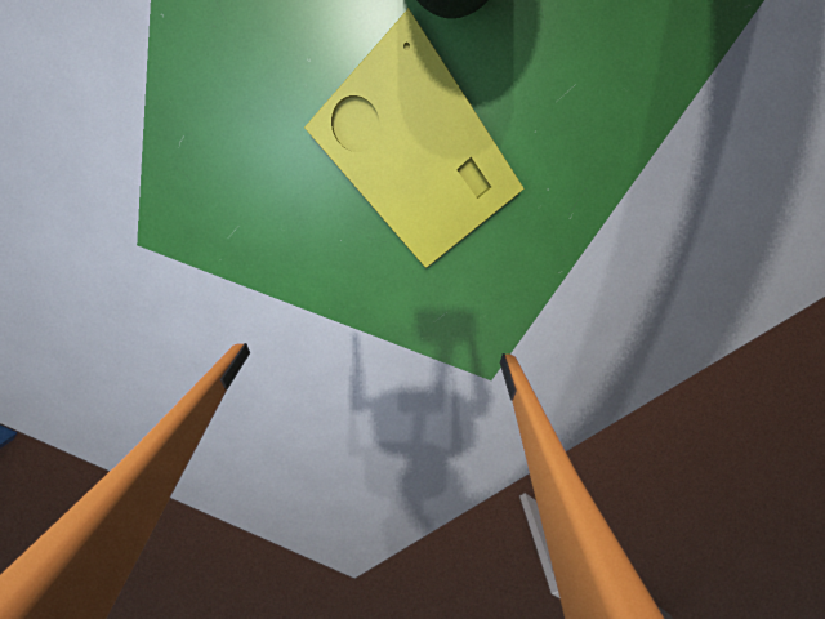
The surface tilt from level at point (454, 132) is 0°.
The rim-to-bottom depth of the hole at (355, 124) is 0.006 metres.
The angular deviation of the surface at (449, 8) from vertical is 3°.
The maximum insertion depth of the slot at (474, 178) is 0.010 metres.
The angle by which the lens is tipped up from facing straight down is 26°.
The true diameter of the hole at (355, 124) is 0.039 metres.
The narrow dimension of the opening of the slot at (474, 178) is 0.015 metres.
